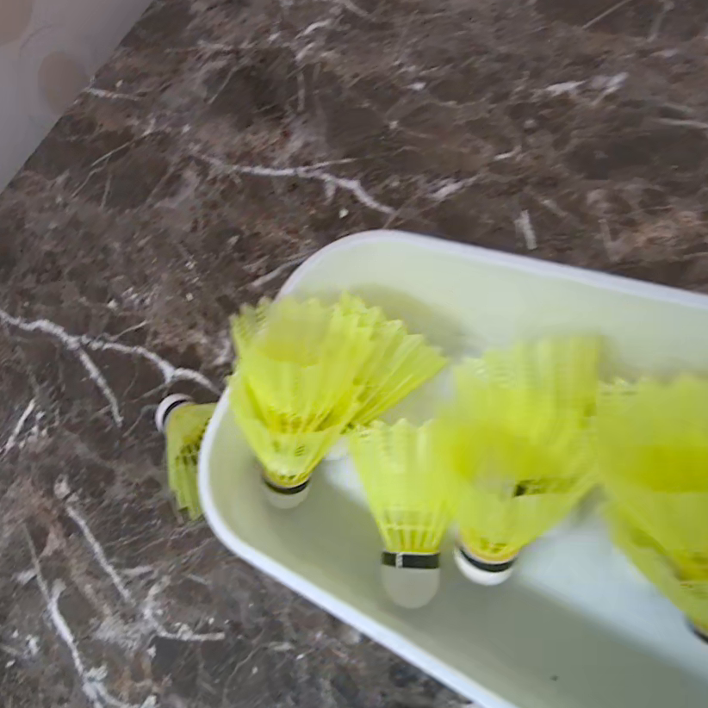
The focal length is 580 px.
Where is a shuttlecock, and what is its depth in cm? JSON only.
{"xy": [394, 459], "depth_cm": 25.4}
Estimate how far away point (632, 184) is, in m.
0.319
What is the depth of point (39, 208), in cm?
53.2
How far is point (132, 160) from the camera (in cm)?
50.5
